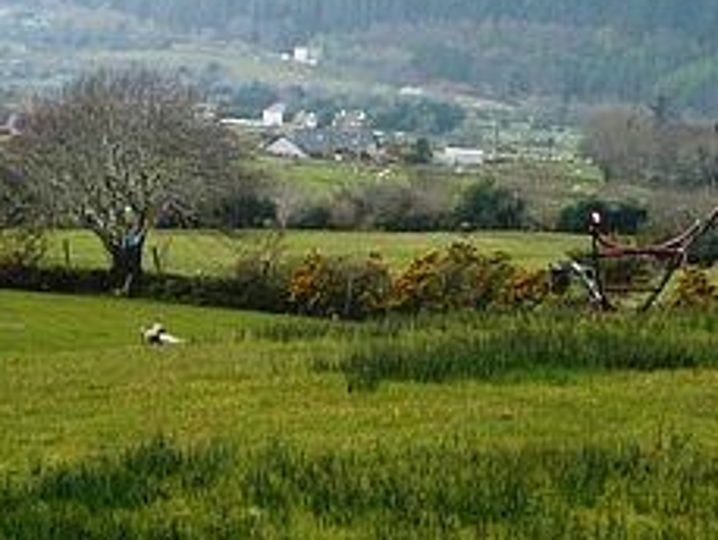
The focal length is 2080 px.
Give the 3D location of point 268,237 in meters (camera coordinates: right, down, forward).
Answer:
(-3.15, -1.14, 71.82)

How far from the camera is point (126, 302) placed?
204 feet

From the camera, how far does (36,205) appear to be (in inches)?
2720

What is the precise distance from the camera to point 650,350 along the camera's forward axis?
2051 centimetres

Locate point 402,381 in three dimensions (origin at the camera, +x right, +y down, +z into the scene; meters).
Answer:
(0.40, 1.04, 19.47)

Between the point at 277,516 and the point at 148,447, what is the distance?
2723 millimetres

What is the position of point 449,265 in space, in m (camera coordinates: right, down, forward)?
(2.52, -0.13, 58.21)

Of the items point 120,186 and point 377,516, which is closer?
point 377,516

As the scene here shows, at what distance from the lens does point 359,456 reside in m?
15.3

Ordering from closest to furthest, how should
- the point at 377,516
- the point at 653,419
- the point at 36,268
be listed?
the point at 377,516, the point at 653,419, the point at 36,268

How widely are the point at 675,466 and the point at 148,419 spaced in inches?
211

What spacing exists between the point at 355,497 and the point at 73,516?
1.88 metres

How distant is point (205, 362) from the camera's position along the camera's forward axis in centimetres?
2206

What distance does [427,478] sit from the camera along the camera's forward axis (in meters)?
14.3

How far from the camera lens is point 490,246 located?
7202cm

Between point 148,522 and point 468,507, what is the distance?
6.84 ft

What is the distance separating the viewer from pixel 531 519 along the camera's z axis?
1335 cm

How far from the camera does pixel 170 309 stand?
6156 cm

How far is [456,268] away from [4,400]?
124ft

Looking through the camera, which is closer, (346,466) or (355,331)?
(346,466)

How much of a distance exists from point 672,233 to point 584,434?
65.4 metres

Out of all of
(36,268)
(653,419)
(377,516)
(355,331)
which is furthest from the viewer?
(36,268)
